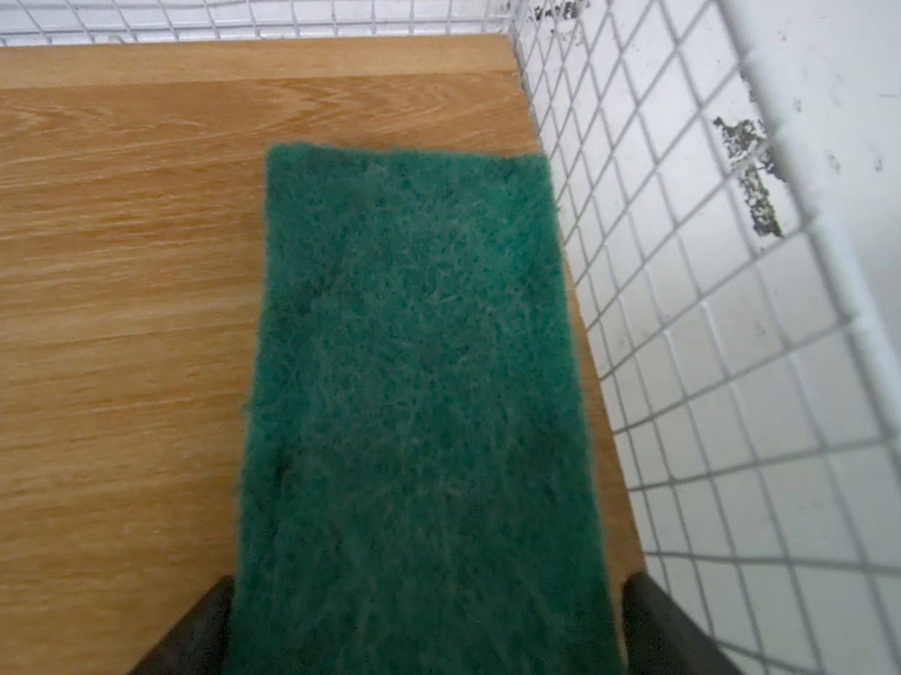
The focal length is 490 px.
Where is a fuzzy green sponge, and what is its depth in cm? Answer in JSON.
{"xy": [421, 630], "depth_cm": 8.3}
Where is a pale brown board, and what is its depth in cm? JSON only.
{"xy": [4, 210], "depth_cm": 12.5}
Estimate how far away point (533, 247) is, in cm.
11.2
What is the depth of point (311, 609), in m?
0.083
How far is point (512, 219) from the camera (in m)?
0.114
